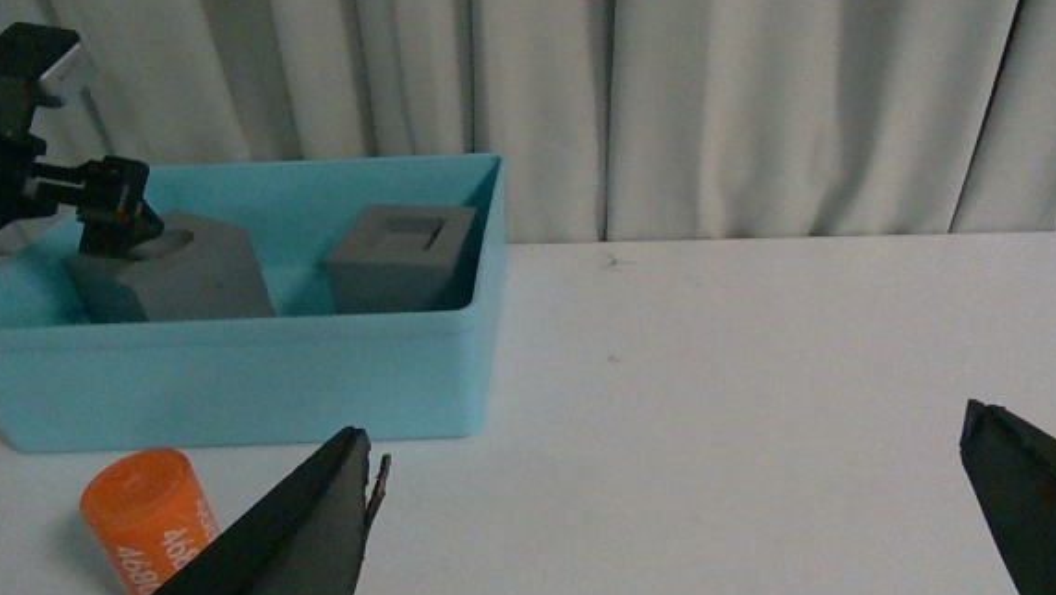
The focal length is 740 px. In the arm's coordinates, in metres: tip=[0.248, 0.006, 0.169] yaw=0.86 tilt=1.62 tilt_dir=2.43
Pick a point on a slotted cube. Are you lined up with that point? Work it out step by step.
Slotted cube: at (407, 257)
Spot straight below the gripper: below the picture
Error right in the picture: about -0.132 m
Error up in the picture: about 0.373 m
Picture right, in the arm's axes = (cos(yaw), sin(yaw)) = (cos(0.86), sin(0.86)) = (0.652, 0.758)
Picture up, in the arm's axes = (-sin(yaw), cos(yaw)) = (-0.758, 0.652)
Move = error right * picture right + error up * picture up = -0.132 * (0.652, 0.758) + 0.373 * (-0.758, 0.652) = (-0.369, 0.143) m
Goal = tip + move = (0.248, 0.006) + (-0.369, 0.143) = (-0.121, 0.149) m
Distance to move = sqrt((-0.369)^2 + 0.143^2) = 0.396 m
Lined up (within 0.02 m)? 0.396 >= 0.02, so no
